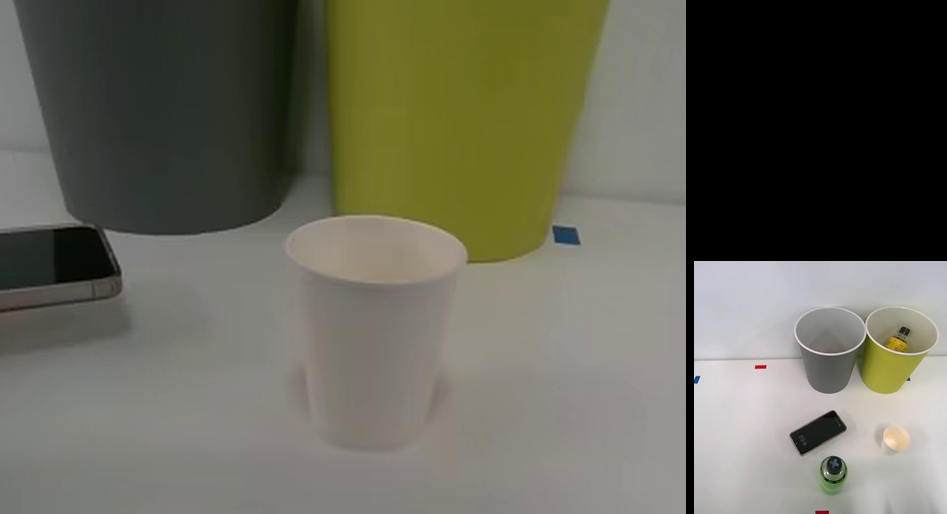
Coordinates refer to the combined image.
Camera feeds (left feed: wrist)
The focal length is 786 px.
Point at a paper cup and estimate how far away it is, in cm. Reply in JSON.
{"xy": [372, 327], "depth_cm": 29.1}
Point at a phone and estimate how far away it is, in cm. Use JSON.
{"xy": [26, 266], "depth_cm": 37.7}
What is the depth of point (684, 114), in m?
0.636
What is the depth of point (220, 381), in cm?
37.2
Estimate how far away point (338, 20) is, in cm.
47.3
